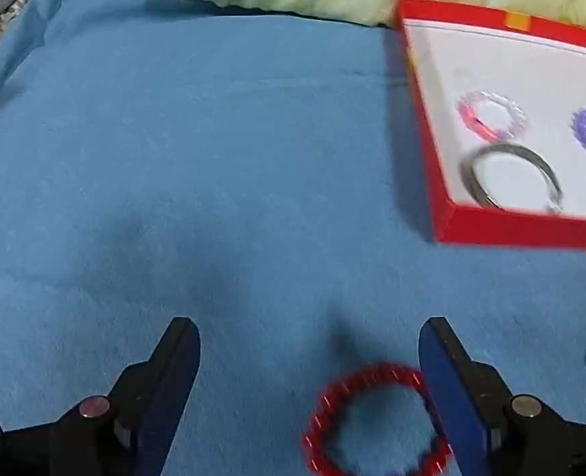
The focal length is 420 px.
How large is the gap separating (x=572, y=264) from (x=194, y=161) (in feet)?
0.774

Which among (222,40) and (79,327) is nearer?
(79,327)

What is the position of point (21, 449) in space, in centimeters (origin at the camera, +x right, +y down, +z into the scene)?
(-5.8, 4.5, 6.6)

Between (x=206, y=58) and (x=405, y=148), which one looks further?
(x=206, y=58)

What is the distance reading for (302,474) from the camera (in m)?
0.150

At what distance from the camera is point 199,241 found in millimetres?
217

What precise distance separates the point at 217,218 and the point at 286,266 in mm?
49

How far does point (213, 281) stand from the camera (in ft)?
0.664

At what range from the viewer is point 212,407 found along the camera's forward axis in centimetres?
16.6

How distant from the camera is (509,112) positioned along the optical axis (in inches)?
10.62

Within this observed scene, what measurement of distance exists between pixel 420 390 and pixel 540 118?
228 millimetres

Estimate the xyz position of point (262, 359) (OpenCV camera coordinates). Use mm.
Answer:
(-14, 54, 178)

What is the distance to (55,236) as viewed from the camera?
0.730 ft

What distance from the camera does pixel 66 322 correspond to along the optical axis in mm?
190

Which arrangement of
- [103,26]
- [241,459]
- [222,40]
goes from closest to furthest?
[241,459], [222,40], [103,26]

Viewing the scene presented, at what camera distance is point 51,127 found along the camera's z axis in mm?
286

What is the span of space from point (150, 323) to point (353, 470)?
0.373 feet

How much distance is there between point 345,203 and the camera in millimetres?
230

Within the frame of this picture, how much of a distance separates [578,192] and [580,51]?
23.4 cm

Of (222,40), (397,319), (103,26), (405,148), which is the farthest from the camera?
(103,26)

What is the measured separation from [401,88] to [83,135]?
24.3cm

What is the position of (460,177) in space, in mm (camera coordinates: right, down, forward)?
(100, -36, 233)

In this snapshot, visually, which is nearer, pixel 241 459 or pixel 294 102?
pixel 241 459
